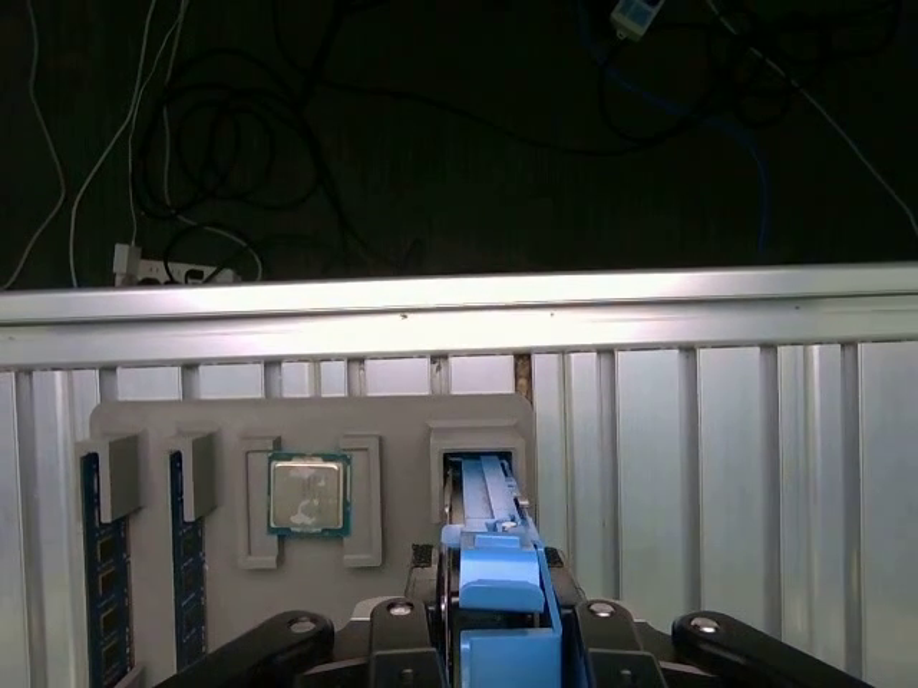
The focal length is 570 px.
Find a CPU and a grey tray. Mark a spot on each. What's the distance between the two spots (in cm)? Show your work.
CPU: at (309, 495), depth ≈ 25.1 cm
Grey tray: at (386, 416), depth ≈ 26.4 cm
Offset across the image ≈ 4.7 cm
Depth offset = 26.4 - 25.1 = 1.3 cm
Straight-line distance = √(offset across the image² + depth offset²) = √(4.7² + 1.3²) = 4.9 cm
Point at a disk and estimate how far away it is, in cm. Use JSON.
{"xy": [485, 495], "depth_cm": 18.5}
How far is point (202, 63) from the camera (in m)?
1.100
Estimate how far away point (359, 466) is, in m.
0.255
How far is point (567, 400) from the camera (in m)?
0.275
